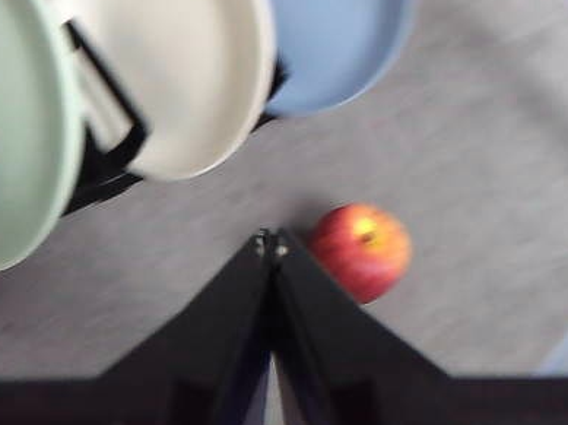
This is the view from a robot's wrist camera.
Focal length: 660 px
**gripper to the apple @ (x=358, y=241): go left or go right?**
Right.

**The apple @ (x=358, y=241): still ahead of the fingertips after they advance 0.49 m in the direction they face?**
No.

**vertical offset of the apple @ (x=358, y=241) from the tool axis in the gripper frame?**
0.179 m down.

